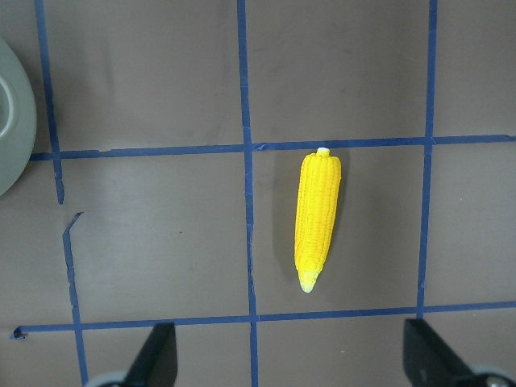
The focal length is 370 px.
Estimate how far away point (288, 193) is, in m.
0.497
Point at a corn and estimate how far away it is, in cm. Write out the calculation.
Location: (319, 181)
Edge pixels: (307, 292), (323, 148)
Span in the image = √((323 - 307)² + (292 - 148)²) = 145 px
True span ≈ 19.1 cm
Depth = focal length × true span / span in the image = 370 × 19.1 / 145 = 48.7 cm
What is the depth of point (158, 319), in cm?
52.4
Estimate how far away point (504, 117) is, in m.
0.487
